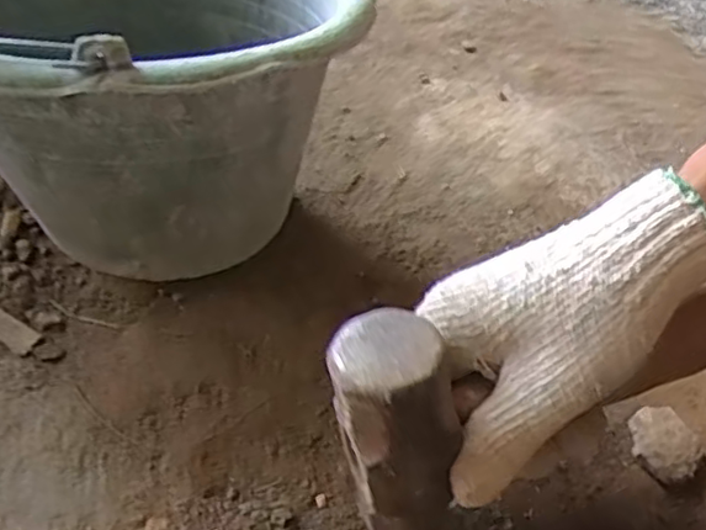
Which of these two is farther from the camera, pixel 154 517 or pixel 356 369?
pixel 154 517

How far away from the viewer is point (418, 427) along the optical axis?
0.911 ft

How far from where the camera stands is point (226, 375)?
0.434 metres

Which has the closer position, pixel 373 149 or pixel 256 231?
pixel 256 231

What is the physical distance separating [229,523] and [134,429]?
77 millimetres

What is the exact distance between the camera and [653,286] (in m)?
0.278

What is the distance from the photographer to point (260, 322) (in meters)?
0.463

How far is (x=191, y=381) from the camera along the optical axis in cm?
42.9

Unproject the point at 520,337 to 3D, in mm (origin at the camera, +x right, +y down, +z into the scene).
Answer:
(66, 28, 286)

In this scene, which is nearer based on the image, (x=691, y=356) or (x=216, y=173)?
(x=691, y=356)

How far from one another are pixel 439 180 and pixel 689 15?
0.646 meters

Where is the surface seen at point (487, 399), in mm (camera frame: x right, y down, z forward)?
(56, 56, 302)

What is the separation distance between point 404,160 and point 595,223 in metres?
0.320

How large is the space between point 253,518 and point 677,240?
0.238 m

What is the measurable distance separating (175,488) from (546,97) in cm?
49.9

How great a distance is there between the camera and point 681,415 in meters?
0.417

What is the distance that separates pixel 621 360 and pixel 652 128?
484 millimetres

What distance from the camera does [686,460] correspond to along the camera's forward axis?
1.259 ft

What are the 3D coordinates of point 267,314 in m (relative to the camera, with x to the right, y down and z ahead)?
(-0.050, 0.031, 0.467)

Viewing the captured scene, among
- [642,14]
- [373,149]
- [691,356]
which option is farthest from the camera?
[642,14]

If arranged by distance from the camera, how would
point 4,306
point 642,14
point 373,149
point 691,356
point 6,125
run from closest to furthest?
point 691,356 < point 6,125 < point 4,306 < point 373,149 < point 642,14

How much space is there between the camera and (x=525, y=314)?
0.286 metres

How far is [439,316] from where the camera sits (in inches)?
11.89
